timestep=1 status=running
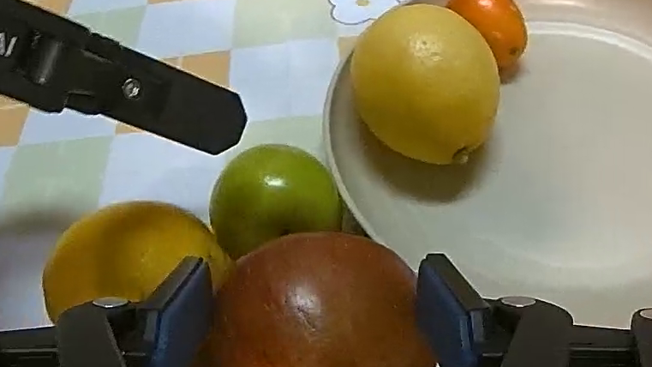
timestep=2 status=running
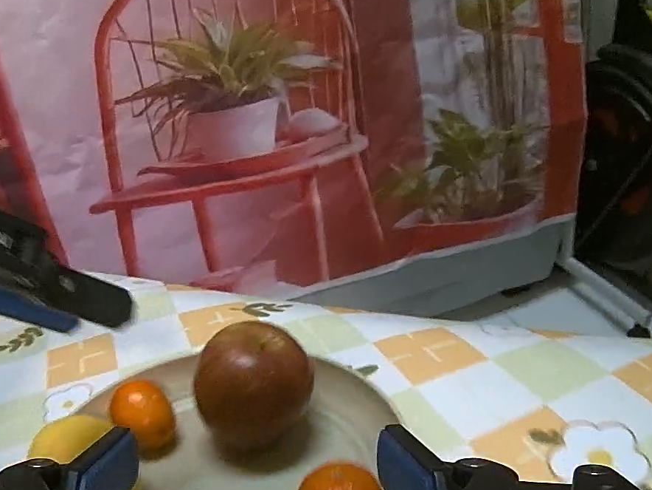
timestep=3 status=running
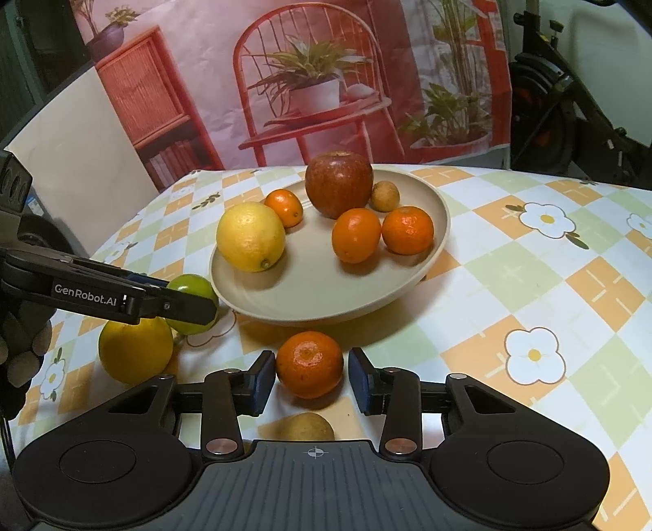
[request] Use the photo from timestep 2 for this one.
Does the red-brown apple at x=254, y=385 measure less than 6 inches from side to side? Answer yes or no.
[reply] yes
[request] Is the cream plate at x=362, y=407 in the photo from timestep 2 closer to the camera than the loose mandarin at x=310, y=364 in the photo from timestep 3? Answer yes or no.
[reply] no
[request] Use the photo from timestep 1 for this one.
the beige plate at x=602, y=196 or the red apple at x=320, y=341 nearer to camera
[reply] red apple
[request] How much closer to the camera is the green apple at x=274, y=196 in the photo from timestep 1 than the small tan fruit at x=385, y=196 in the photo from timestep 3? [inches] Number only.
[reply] 1.8
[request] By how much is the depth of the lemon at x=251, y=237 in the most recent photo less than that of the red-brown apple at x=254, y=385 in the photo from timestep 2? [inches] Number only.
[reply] 1.6
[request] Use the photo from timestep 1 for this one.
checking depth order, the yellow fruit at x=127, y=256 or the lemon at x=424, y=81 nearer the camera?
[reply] yellow fruit
